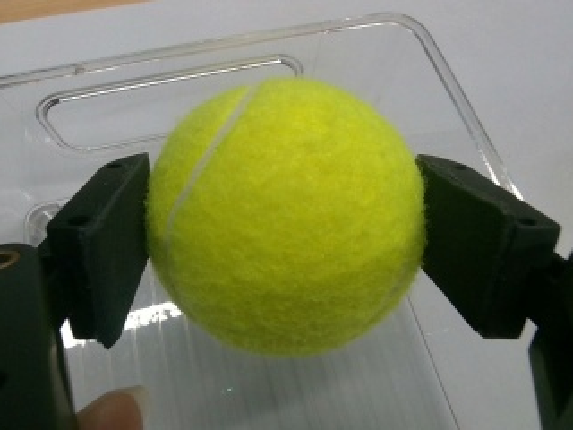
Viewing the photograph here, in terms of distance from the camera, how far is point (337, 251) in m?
0.082

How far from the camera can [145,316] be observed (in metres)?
0.152

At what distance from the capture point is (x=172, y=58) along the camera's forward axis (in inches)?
4.57

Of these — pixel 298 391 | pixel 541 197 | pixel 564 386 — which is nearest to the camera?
pixel 564 386

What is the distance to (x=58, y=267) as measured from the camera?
0.073 metres

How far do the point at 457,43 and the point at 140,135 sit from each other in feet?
0.597

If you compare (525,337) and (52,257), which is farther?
(525,337)

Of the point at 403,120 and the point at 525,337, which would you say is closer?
the point at 525,337

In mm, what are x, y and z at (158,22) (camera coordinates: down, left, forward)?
(-109, 73, 215)

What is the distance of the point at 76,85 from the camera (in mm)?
108

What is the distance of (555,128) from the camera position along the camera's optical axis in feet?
0.688

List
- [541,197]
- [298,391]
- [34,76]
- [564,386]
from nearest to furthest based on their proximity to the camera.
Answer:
[564,386], [34,76], [298,391], [541,197]

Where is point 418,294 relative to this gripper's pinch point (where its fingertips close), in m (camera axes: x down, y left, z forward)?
(0.038, -0.059, 0.059)

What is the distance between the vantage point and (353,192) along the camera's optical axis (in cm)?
8.3

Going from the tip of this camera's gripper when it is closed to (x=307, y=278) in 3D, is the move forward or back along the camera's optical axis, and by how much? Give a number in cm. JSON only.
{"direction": "back", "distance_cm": 2.6}

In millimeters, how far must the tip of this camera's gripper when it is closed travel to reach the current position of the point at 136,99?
123

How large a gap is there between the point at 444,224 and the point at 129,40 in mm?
194

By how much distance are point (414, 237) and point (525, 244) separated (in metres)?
0.023

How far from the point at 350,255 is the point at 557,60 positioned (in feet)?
0.730

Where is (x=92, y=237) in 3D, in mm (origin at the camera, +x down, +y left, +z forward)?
(4, 37, 71)

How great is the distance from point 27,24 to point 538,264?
26.1cm

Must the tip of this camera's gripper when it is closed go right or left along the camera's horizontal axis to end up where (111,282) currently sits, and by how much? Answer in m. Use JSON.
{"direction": "left", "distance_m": 0.033}

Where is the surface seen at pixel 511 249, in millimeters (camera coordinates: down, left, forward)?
(7, -44, 79)

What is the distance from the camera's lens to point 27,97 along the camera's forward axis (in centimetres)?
10.8

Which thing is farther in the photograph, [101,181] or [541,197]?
[541,197]

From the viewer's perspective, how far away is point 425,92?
0.212 m

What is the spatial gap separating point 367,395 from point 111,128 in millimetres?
163
